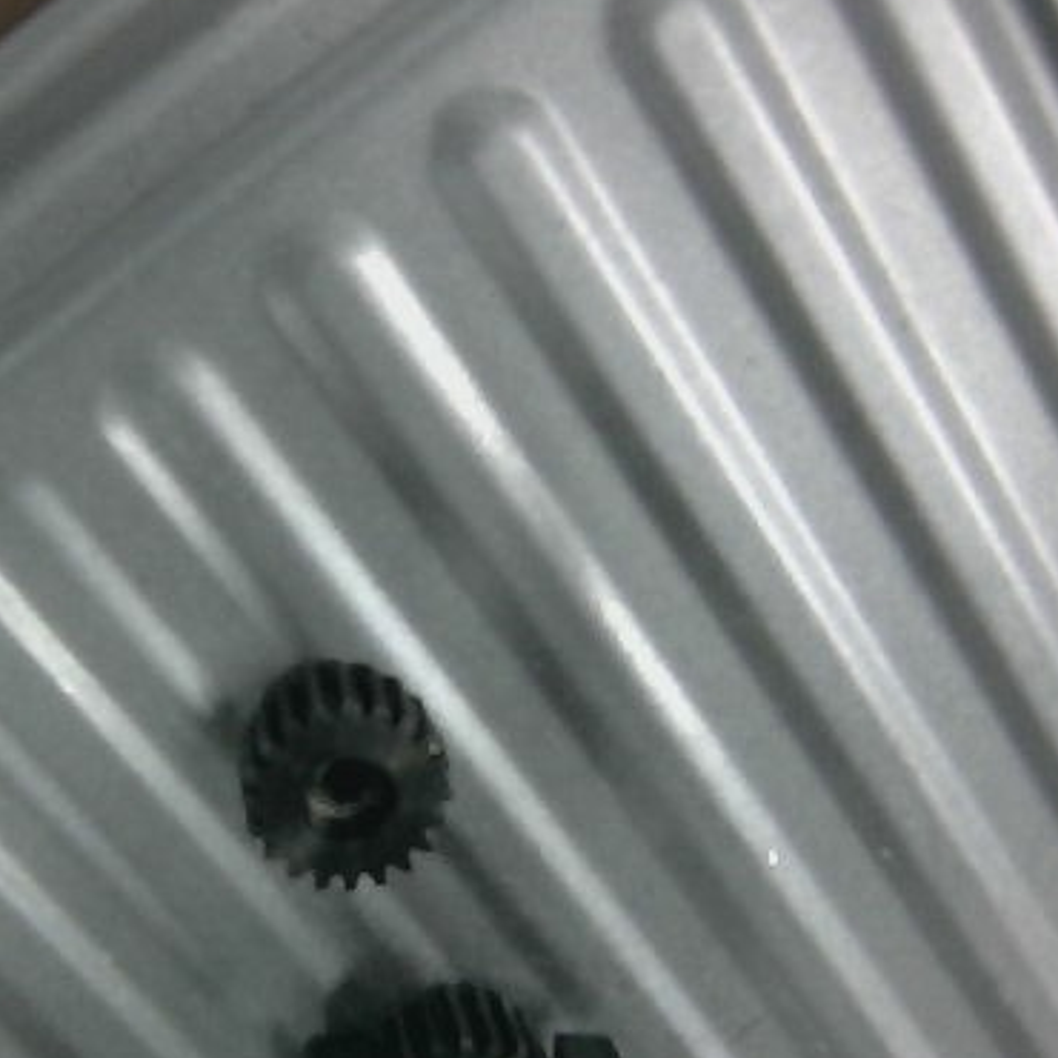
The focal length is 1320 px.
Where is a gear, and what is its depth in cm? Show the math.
Pixel: (347, 784)
Edges: (344, 664), (344, 885)
Size in pixels = 885 - 664 = 221 px
Real size ≈ 2.2 cm
Distance = focal length * real size / size in pixels = 1320 * 2.2 / 221 = 13.1 cm
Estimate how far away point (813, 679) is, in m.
0.145
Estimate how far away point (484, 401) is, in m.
0.132
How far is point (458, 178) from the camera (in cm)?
12.5
